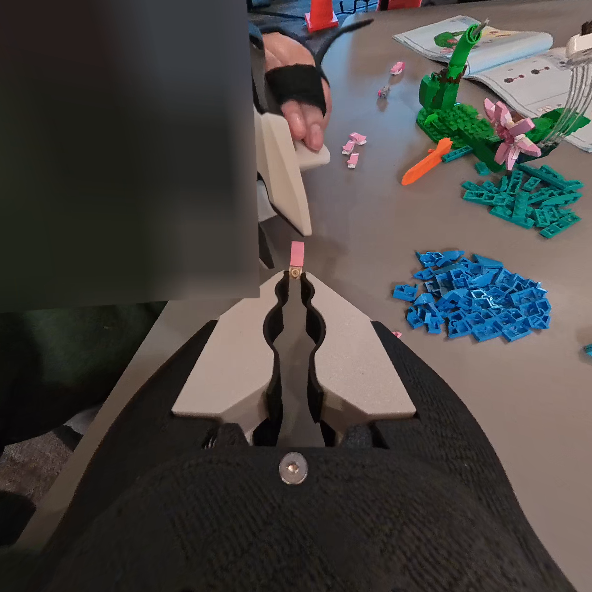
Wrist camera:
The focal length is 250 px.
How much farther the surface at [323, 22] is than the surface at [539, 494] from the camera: 2.24 m.
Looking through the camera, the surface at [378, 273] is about 0.21 m away.
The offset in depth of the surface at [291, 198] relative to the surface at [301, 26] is -2.39 m.
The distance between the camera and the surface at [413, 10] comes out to 0.48 m.
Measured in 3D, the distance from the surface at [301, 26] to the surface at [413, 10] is 2.98 m.
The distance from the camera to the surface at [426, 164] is 0.25 m.
